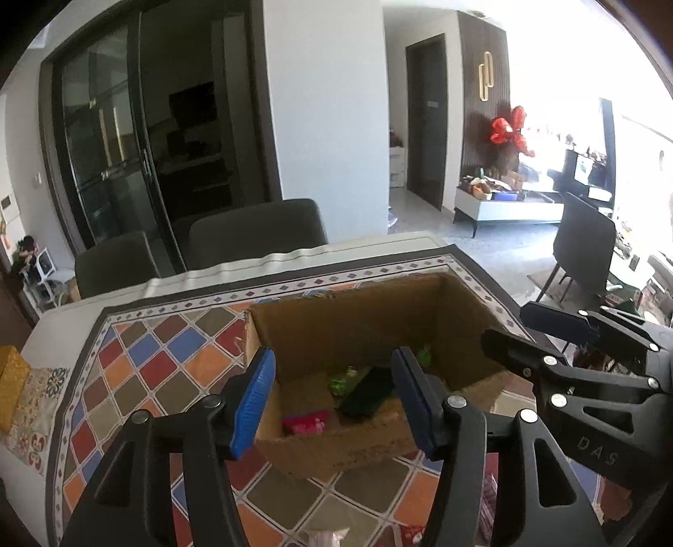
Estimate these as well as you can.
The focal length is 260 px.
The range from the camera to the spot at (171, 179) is 256.6 centimetres.
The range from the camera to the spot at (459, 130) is 193.1 centimetres.
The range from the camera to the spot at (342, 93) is 102.0 centimetres.
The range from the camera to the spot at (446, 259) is 57.7 centimetres.
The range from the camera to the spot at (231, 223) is 62.6 centimetres.
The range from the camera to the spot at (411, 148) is 302.8 centimetres.
